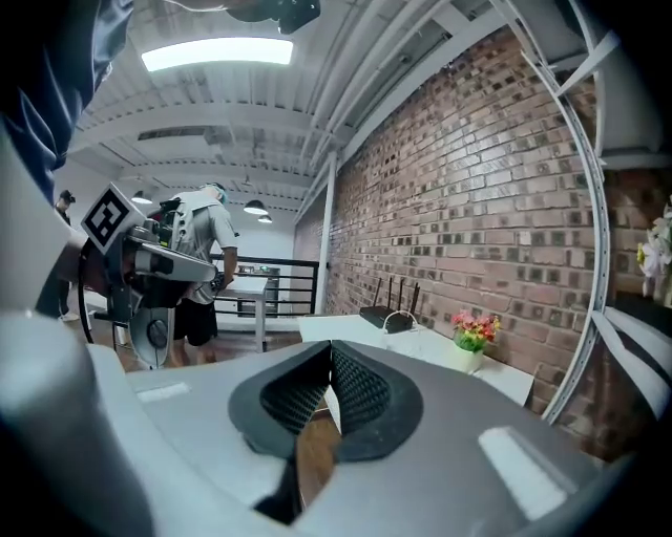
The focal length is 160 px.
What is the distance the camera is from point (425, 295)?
73.7 cm

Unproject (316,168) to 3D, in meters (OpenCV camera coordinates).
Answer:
(-0.323, -1.693, 2.524)

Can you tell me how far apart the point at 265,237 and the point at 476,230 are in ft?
16.058

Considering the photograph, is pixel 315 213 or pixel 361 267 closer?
pixel 361 267

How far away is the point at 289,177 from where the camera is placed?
3233mm

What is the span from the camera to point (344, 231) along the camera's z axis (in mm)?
1757

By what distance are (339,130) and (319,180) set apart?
1132 millimetres

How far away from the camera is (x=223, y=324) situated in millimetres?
1714

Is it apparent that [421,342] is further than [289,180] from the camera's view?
No

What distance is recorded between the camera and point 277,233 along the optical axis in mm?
4659

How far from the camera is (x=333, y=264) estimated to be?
79.34 inches

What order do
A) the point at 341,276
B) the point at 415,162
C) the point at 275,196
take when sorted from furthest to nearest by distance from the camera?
1. the point at 275,196
2. the point at 341,276
3. the point at 415,162

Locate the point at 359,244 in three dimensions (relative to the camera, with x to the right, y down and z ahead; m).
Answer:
(0.224, -0.179, 1.418)

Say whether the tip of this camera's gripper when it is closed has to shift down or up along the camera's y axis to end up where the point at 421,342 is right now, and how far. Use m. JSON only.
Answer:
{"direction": "down", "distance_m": 0.265}

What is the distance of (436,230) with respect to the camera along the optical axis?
2.297ft

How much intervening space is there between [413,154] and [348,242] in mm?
1019

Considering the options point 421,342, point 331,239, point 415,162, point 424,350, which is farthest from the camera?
point 331,239

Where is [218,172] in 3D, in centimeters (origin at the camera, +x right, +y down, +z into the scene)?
(-250.0, -198.8, 267.9)

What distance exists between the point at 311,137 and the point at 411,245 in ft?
6.496

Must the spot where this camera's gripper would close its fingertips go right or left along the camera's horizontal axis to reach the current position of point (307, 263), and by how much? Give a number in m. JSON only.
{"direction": "left", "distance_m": 0.357}

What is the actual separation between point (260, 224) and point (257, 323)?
4.066 meters

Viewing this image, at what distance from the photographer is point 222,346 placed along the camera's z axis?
1.416 m

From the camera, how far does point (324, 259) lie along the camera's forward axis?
1.944 m

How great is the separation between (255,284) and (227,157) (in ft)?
10.014

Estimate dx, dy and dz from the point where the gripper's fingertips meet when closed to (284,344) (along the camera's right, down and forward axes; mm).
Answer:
(-562, 843, 1509)

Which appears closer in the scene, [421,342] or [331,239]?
[421,342]

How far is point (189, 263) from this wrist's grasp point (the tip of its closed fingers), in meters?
0.182
